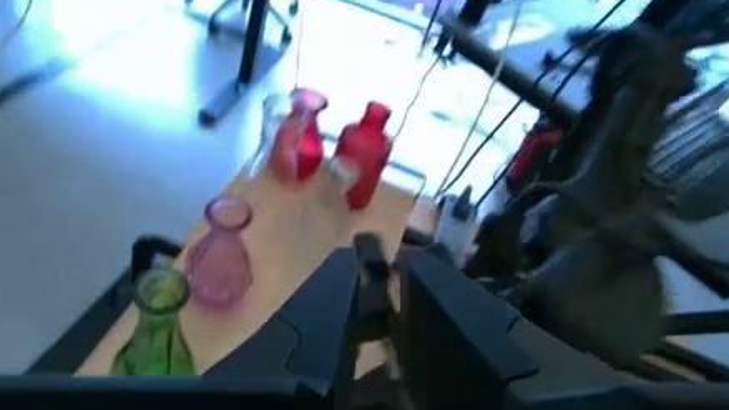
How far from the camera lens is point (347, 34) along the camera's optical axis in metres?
3.13

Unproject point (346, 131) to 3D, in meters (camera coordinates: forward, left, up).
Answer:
(0.580, 0.021, 0.080)

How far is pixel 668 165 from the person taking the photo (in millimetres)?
1052

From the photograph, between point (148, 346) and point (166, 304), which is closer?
point (166, 304)

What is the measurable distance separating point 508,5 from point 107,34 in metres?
2.05

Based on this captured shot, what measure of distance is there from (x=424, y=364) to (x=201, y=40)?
281.6cm

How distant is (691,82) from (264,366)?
1.704 ft

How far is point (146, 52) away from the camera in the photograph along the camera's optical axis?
7.971 ft

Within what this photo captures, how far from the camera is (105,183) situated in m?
1.81

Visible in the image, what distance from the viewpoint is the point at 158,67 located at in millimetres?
2372

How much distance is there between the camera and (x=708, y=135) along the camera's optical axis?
1.19 metres

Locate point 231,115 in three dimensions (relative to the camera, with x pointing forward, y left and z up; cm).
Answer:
(228.8, 58.1, 39.1)

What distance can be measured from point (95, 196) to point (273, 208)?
1429 mm

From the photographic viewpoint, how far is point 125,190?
182.2cm

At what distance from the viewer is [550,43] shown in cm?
116.2

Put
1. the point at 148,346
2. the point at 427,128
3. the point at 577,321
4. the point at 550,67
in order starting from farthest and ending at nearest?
1. the point at 427,128
2. the point at 550,67
3. the point at 148,346
4. the point at 577,321

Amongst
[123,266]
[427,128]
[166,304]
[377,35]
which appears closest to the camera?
[166,304]

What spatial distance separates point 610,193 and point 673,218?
2.101 feet

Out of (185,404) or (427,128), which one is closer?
(185,404)

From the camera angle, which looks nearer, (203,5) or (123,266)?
(123,266)

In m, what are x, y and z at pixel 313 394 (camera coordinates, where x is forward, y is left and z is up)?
(0.042, 0.004, -0.015)

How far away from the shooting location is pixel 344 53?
295.5 centimetres
